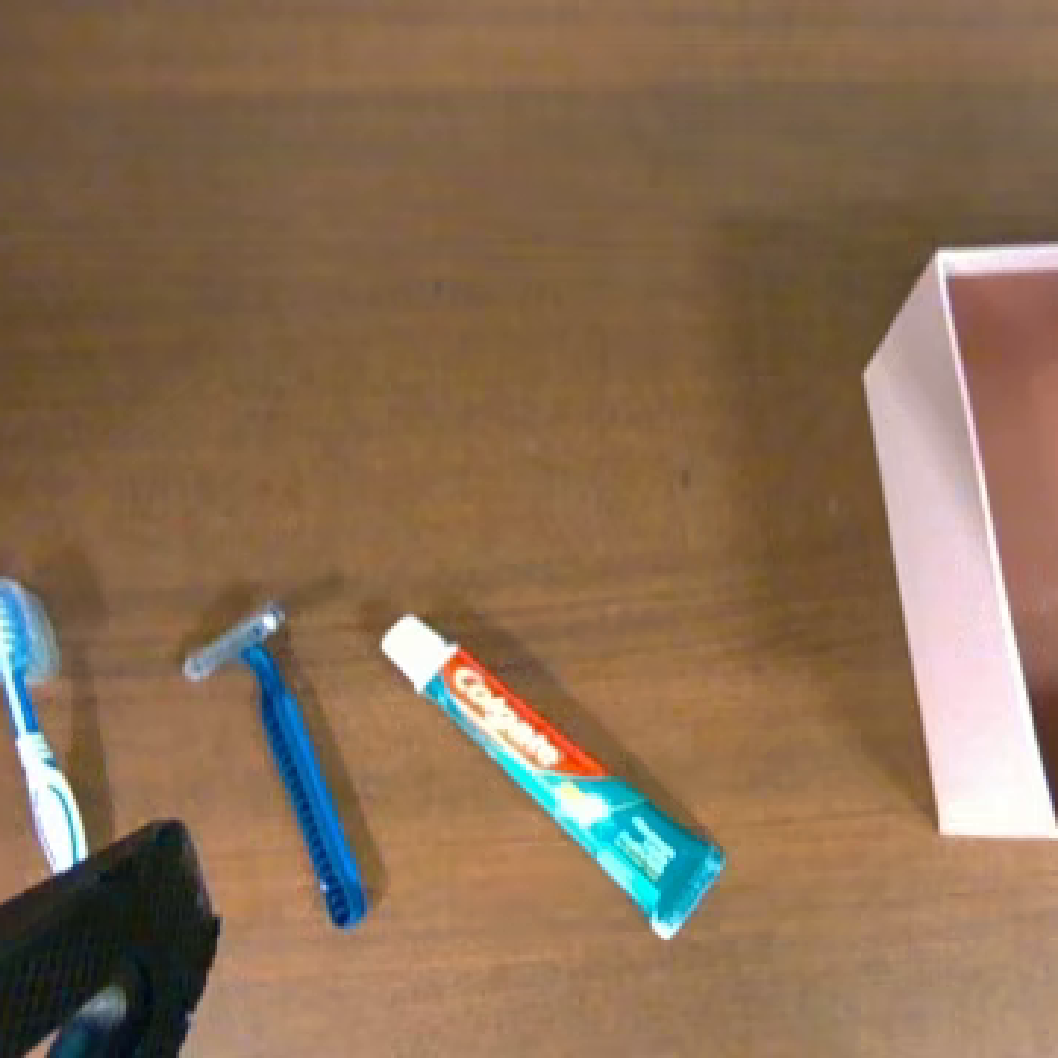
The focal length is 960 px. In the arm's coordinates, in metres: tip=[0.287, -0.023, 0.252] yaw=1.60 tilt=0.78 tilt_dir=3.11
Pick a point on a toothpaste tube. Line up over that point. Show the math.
Toothpaste tube: at (662, 865)
Where the gripper would land: (626, 856)
Offset right in the picture ≈ 0.012 m
Offset up in the picture ≈ -0.002 m
Picture right, in the arm's axes = (cos(yaw), sin(yaw)) = (cos(1.60), sin(1.60)) = (-0.029, 1.000)
Picture up, in the arm's axes = (-sin(yaw), cos(yaw)) = (-1.000, -0.029)
Move = offset right × picture right + offset up × picture up = 0.012 × (-0.029, 1.000) + (-0.002) × (-1.000, -0.029) = (0.002, 0.012) m
New position = tip + move = (0.287, -0.023) + (0.002, 0.012) = (0.289, -0.011) m
Distance to move = √(0.002² + 0.012²) = 0.012 m
Lined up already (within 0.02 m)? 0.012 < 0.02, so yes
